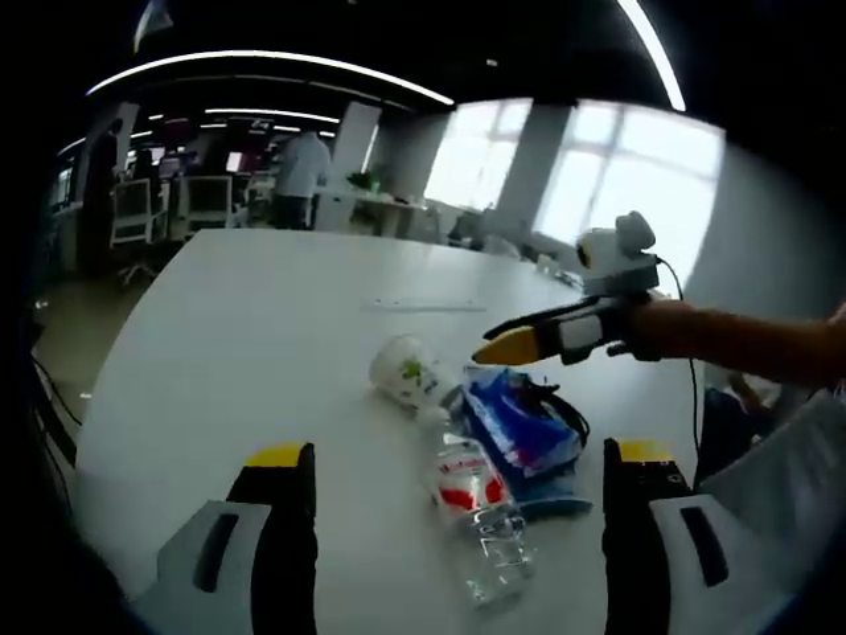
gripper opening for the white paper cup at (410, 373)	8.2cm.
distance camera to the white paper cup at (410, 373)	27.3cm.
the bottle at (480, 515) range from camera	15.3cm.
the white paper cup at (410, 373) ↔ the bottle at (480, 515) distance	15.5cm.
